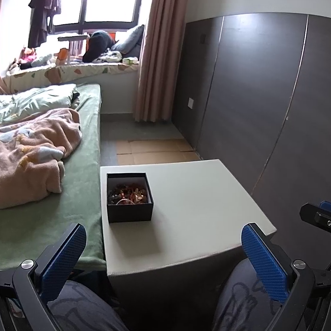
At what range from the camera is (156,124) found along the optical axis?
80.70 inches

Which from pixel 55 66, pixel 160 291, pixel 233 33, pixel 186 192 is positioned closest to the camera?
pixel 160 291

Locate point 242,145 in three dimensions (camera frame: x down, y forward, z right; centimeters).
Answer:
(-12.2, 105.6, 46.6)

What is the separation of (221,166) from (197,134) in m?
0.96

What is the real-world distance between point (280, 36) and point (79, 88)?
154.7 centimetres

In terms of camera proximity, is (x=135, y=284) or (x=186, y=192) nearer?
(x=135, y=284)

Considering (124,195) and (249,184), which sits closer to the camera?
(124,195)

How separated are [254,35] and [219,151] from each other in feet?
2.76

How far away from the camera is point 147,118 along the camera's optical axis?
6.454 ft

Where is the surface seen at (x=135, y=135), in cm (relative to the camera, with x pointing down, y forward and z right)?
(-29.2, 178.4, -29.1)

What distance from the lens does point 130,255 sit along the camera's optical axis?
344mm

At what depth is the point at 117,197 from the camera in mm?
434

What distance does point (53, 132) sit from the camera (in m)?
0.59

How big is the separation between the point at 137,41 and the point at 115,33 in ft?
2.45

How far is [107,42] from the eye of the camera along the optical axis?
6.010 feet

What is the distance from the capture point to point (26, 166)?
1.262ft

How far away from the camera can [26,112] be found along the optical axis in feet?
2.51
